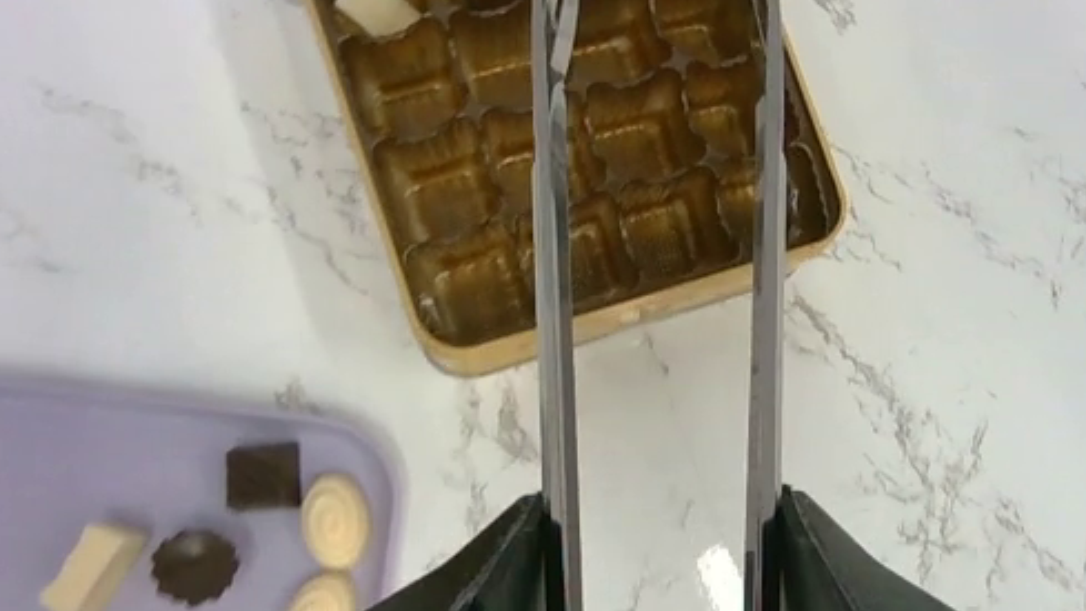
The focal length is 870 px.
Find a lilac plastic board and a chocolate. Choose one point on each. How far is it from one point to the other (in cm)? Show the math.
Lilac plastic board: pixel (47, 458), depth ≈ 34.0 cm
Chocolate: pixel (265, 474), depth ≈ 34.4 cm
Difference in the image plane ≈ 8.6 cm
Depth difference = 34.4 - 34.0 = 0.4 cm
Total distance = √(difference in the image plane² + depth difference²) = √(8.6² + 0.4²) = 8.6 cm
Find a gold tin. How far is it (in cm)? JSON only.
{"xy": [665, 78], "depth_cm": 35.9}
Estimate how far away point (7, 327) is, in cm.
34.6
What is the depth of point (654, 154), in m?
0.394
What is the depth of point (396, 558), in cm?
36.5
